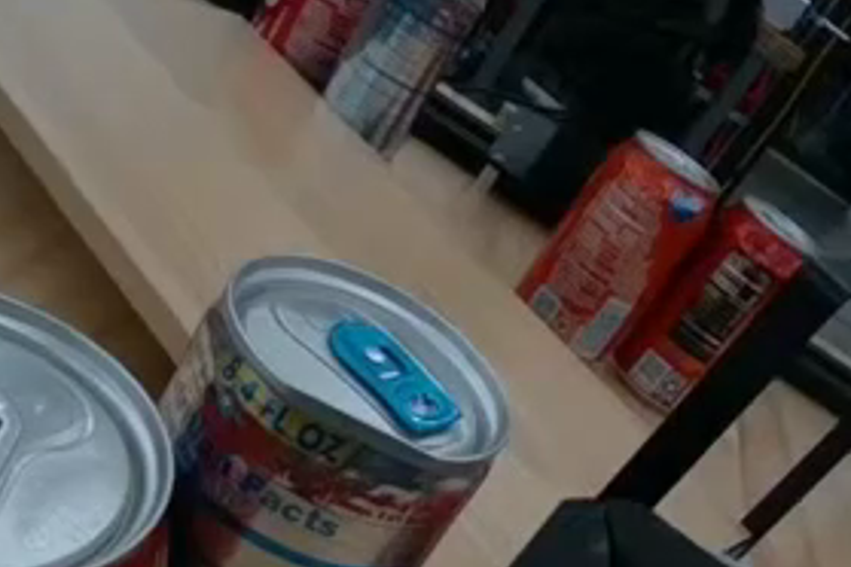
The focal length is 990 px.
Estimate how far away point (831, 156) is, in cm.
491.8
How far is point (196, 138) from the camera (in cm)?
41.0
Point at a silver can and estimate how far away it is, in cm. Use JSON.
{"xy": [431, 1], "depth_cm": 51.6}
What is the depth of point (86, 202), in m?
0.326
